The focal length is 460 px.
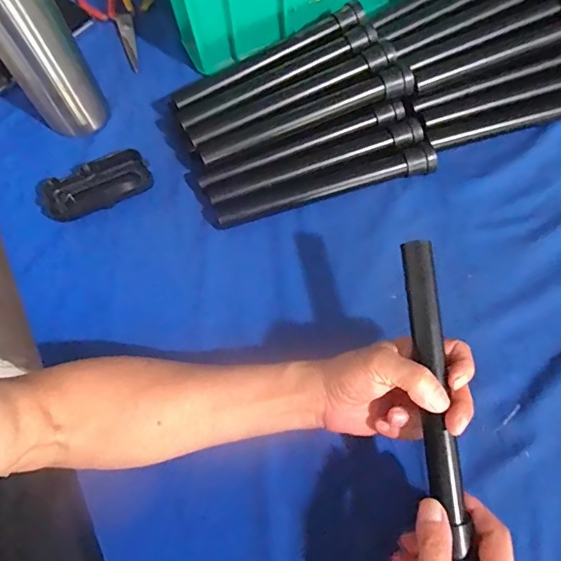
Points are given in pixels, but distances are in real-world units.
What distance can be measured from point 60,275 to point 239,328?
195mm

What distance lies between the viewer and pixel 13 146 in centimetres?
55.2

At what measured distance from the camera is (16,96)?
57.7 centimetres

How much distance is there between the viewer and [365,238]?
1.623 feet

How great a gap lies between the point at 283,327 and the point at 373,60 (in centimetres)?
31.2

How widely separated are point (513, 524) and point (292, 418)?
210 millimetres

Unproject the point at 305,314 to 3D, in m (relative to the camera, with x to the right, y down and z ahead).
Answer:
(0.026, 0.035, 0.468)

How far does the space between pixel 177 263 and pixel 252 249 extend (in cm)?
8.2

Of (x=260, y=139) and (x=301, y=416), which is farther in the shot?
(x=260, y=139)

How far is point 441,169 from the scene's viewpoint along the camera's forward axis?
513 millimetres

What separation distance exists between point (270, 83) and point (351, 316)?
10.87 inches

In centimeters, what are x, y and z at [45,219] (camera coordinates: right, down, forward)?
(-24.8, -6.5, 50.9)

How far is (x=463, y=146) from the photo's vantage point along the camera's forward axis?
52.4 centimetres

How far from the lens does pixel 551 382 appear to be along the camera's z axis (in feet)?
1.389

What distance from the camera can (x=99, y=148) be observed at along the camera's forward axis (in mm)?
548

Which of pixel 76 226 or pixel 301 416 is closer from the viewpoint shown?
pixel 301 416

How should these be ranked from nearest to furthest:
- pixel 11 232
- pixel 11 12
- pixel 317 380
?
pixel 317 380 < pixel 11 12 < pixel 11 232

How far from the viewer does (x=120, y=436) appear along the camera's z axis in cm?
37.5

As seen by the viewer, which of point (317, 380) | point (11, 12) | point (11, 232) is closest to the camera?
point (317, 380)

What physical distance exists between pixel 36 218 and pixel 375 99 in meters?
0.389

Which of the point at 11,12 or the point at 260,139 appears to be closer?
the point at 11,12

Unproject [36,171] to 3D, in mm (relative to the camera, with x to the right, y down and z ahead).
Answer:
(-272, -122, 538)

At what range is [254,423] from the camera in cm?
39.4
